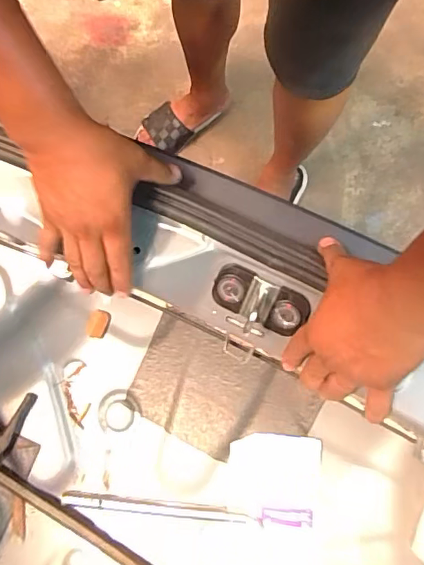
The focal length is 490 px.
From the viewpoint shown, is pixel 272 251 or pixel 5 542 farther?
pixel 5 542

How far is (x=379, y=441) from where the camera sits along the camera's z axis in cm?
61.4

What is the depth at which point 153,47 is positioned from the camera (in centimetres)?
122.3

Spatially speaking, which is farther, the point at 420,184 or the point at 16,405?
the point at 420,184

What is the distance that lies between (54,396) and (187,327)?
20.3cm

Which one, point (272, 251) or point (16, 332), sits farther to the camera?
point (16, 332)

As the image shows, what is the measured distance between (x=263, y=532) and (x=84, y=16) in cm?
123.3

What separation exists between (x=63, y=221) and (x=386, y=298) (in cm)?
29.0

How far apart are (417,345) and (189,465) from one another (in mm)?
383

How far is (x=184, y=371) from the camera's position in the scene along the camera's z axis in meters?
0.673

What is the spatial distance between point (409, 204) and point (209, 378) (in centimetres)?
72.7

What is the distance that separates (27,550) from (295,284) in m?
0.487

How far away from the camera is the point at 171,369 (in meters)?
0.675

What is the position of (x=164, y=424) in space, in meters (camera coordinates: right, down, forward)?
(-0.064, 0.183, 0.676)

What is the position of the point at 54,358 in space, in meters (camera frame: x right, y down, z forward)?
(-0.215, 0.101, 0.683)

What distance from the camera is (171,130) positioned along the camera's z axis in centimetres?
111.8

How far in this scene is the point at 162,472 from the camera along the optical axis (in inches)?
26.21

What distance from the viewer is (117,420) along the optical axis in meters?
0.681

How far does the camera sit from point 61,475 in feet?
2.177

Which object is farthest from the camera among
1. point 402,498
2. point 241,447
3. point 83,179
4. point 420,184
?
point 420,184

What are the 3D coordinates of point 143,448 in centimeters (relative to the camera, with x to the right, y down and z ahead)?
(-9.0, 21.2, 67.3)

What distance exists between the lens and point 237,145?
1187 mm

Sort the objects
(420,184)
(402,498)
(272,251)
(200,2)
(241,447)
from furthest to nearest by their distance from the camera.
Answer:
(420,184) → (200,2) → (241,447) → (402,498) → (272,251)
